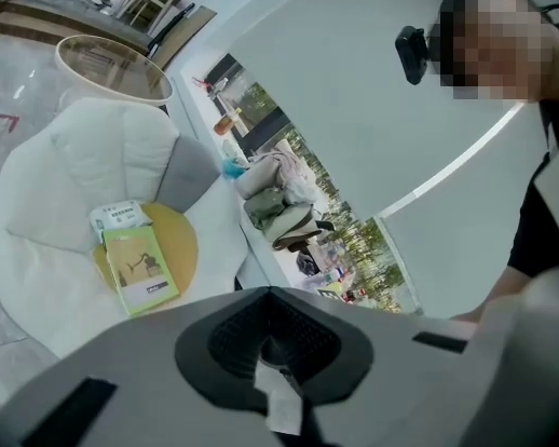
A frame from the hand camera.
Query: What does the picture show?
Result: A tilted wide-angle view from a gripper shows a padded white chair with a green-covered book and a small white pack on it, beside a ledge piled with fabric and other items, with a person at the right edge.
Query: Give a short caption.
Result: Gripper view of a cluttered room
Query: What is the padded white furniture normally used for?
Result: Sitting on
Query: 100cm — is the spot at <274, 180> closer than that to the camera? Reply YES or NO.
Result: YES
Query: How distant is the spot at <336, 152> from the book at pixel <142, 271>? Roughly is fine.
Result: The spot at <336, 152> lies at a distance from the book at pixel <142, 271> of about 93cm.
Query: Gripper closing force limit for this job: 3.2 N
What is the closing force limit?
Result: 3.2 N
Query: Which one is farther, camera-wise: the spot at <253, 273> or the book at pixel <142, 271>?
Result: Of the spot at <253, 273> and the book at pixel <142, 271>, the one sitting further away is the spot at <253, 273>.
